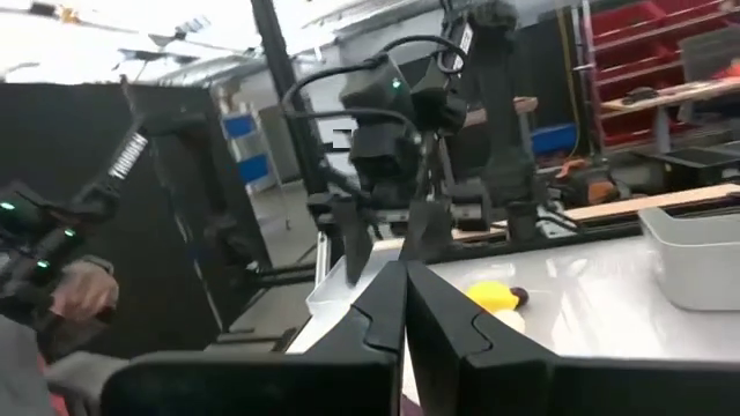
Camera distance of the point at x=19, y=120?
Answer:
The depth is 169.6 cm.
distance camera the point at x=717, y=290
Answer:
Roughly 38.0 cm from the viewpoint.
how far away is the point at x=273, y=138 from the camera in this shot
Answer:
403.1 cm from the camera.
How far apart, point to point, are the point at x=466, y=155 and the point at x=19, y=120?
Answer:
Roughly 264.8 cm.
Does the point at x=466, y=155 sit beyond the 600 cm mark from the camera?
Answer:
Nope.
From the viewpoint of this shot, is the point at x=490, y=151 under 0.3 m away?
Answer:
Nope.
